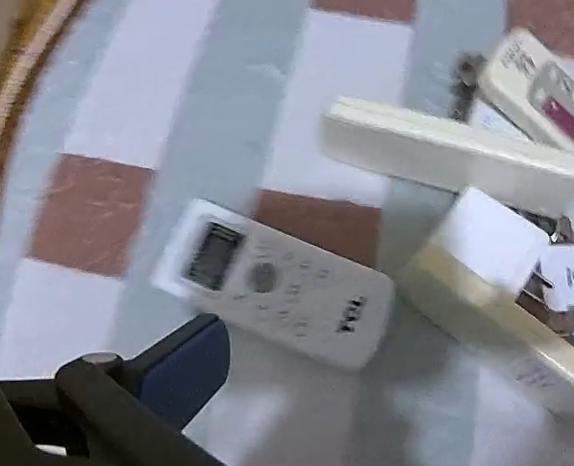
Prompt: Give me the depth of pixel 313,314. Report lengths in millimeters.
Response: 318 millimetres

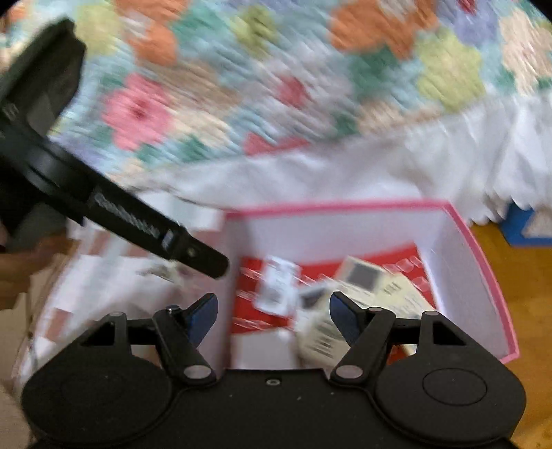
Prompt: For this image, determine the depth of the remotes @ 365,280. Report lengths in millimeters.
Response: 283 millimetres

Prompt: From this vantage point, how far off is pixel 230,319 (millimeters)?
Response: 278 millimetres

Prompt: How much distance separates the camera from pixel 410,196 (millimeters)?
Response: 354 millimetres

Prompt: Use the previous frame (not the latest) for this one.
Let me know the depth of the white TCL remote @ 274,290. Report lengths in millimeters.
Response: 323 millimetres

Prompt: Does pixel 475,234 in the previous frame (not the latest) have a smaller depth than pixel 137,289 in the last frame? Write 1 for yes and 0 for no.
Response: 1

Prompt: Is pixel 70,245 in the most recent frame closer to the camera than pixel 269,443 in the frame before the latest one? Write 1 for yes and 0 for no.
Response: 0

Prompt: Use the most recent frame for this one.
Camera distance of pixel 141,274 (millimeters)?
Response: 393 millimetres

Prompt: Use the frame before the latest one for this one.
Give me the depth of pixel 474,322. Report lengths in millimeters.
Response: 288 millimetres

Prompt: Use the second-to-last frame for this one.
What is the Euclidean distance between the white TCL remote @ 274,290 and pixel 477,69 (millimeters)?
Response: 194 millimetres

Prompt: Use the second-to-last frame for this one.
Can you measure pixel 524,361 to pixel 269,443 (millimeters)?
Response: 134 millimetres

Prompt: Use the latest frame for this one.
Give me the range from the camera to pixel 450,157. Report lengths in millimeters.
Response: 289 millimetres

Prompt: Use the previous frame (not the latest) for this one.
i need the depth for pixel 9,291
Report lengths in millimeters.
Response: 342 millimetres

